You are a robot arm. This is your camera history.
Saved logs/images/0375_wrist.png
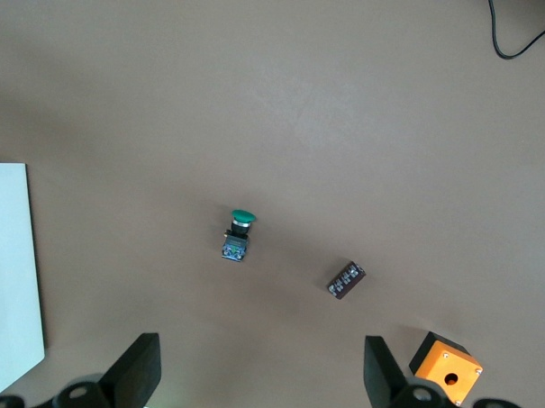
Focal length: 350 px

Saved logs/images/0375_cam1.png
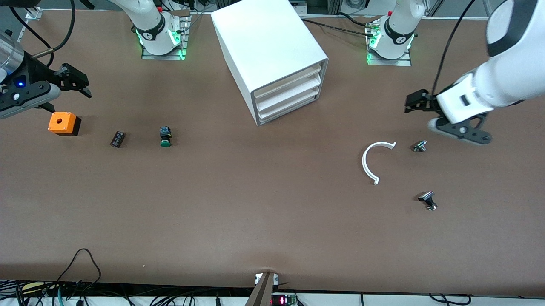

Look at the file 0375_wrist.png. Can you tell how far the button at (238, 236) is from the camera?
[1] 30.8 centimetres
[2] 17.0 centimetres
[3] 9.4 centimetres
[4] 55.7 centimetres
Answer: 4
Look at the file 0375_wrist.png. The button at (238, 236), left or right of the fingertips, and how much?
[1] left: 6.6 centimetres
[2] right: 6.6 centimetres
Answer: 1
